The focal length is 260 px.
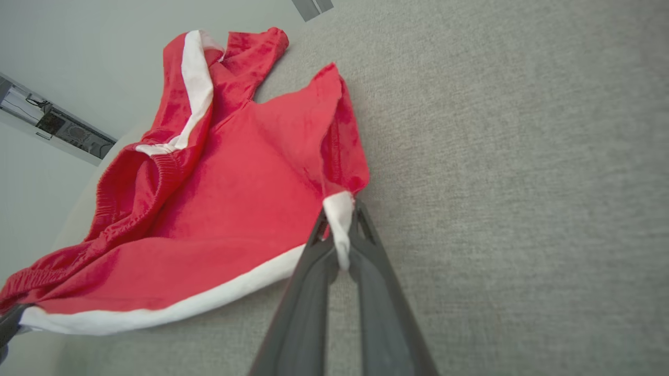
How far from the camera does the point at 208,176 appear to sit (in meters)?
0.214

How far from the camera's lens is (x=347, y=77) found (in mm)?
198

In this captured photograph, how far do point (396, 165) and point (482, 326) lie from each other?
8.1 centimetres

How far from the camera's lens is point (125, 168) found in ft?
0.744

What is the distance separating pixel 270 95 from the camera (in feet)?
0.800

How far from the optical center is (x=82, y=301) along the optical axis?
16.6 cm

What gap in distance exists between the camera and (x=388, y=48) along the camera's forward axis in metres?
0.192

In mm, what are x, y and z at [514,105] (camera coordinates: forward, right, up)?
(124, 88, 40)

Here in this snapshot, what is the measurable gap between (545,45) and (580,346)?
141mm

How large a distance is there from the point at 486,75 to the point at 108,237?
0.287 metres

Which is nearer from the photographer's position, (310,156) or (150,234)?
(310,156)

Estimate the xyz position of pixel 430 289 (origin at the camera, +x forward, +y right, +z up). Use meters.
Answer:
(0.107, 0.040, -0.042)

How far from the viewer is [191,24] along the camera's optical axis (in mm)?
625

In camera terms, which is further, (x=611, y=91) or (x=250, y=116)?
(x=250, y=116)

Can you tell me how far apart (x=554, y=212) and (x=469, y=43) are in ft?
0.378

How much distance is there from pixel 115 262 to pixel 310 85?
190 millimetres

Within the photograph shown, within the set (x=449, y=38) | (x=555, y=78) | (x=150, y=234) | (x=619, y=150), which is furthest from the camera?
(x=150, y=234)

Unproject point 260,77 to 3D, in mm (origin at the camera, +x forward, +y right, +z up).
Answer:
(264, -76, 114)

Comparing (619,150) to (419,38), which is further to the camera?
(419,38)

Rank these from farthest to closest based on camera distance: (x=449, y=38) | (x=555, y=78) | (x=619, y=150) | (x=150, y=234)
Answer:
(x=150, y=234)
(x=449, y=38)
(x=555, y=78)
(x=619, y=150)

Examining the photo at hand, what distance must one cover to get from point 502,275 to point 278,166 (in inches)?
5.44

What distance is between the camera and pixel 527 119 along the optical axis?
118mm

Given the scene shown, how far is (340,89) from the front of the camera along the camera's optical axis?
6.33 inches
